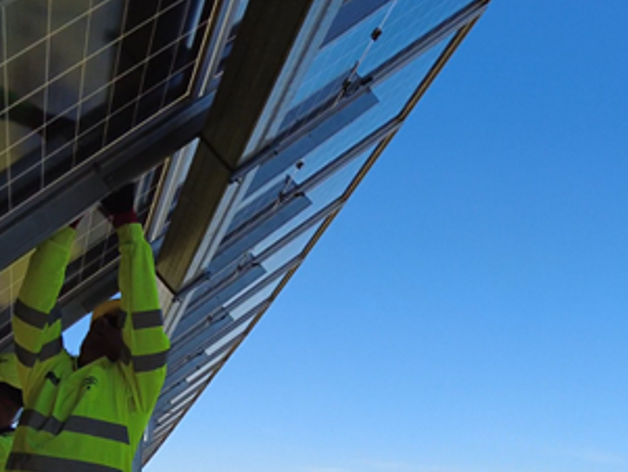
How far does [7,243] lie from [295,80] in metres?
1.70

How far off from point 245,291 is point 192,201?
19.4 feet

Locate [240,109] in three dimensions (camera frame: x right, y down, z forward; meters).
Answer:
(-0.32, -0.56, 4.42)

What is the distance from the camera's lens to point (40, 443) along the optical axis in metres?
3.96

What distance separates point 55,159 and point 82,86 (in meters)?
0.56

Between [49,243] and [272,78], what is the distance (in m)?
1.33

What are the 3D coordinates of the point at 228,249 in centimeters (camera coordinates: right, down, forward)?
(-65, 12, 756)

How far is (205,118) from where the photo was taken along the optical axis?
16.4ft

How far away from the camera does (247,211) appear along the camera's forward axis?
7.17 metres

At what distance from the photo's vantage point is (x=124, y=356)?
4.22 metres

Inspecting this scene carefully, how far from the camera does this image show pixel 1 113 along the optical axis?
4196mm

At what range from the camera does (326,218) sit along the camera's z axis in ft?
35.5

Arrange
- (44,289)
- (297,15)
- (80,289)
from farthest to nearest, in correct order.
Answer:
(80,289) > (44,289) > (297,15)

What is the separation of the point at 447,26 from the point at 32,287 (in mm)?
4048

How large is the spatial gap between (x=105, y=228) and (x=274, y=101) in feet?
8.71

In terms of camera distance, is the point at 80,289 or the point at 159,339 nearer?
the point at 159,339

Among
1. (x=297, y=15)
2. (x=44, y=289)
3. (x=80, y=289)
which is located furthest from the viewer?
(x=80, y=289)

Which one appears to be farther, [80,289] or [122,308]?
[80,289]

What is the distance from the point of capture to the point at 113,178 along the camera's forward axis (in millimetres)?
5028

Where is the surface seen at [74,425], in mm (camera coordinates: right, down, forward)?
(-977, 781, 3972)

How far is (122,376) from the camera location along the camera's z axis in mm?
4184

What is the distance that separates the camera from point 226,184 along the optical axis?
16.6 ft
